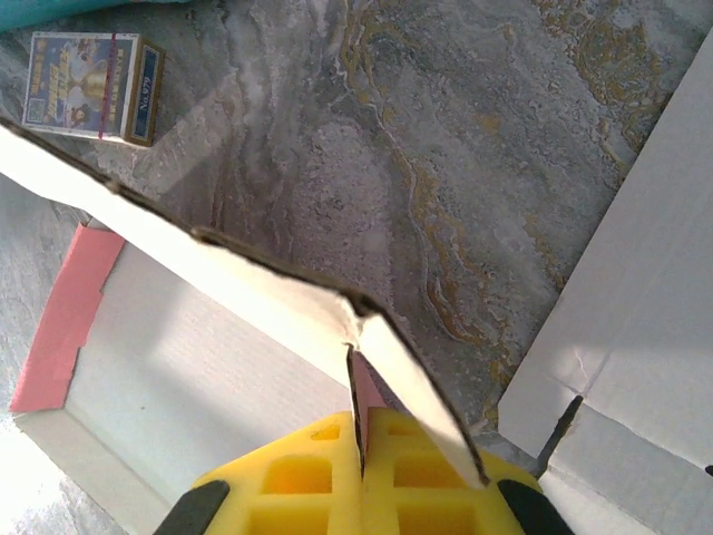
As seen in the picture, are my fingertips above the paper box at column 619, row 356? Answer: No.
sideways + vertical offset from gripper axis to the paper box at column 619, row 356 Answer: 0.101m to the right / 0.031m down.
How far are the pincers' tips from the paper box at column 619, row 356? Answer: About 0.125m.
